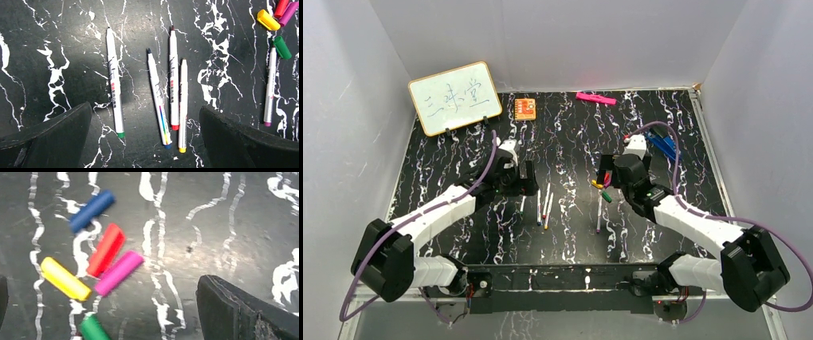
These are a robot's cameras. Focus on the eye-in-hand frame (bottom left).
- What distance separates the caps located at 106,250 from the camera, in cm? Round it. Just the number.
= 24
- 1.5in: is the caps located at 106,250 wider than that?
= No.
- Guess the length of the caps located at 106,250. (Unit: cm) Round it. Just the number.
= 4
